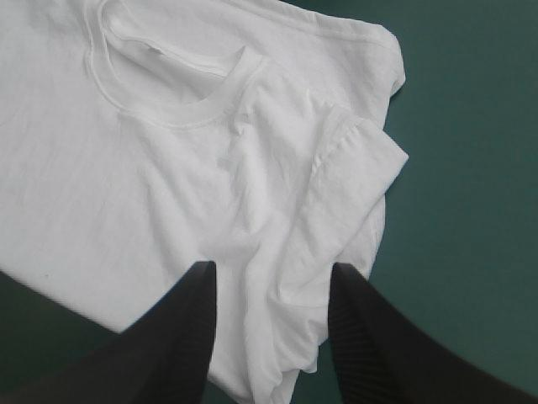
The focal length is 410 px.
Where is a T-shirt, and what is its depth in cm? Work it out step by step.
Location: (155, 157)
Edge pixels: (85, 315), (229, 53)
Size in pixels = sqrt((229 - 85)^2 + (315 - 53)^2) = 299 px
Actual size: about 25.4 cm
Distance from the camera = focal length * actual size / size in pixels = 410 * 25.4 / 299 = 34.8 cm
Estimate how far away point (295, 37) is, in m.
0.387
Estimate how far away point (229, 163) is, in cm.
35.3
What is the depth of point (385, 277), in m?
0.311
